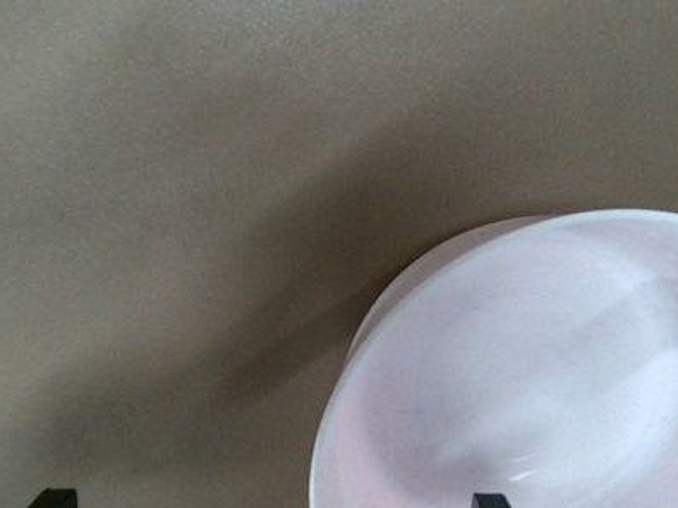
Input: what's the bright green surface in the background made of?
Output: it's not green, it's brownish
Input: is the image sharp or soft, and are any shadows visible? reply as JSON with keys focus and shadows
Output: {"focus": "soft", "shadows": true}
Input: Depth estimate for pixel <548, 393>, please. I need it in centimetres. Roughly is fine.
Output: The camera is separated from pixel <548, 393> by 18cm.
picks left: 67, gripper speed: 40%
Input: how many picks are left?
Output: There are 67 picks left.
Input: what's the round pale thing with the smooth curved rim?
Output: It's a bowl, seen partly cut off by the frame.
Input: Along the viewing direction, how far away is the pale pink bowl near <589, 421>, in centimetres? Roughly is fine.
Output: As far as I can tell, the pale pink bowl near <589, 421> is 18cm from the camera.
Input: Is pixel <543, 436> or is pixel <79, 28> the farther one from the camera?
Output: Looking at pixel <543, 436> and pixel <79, 28>, the one further back is pixel <543, 436>.
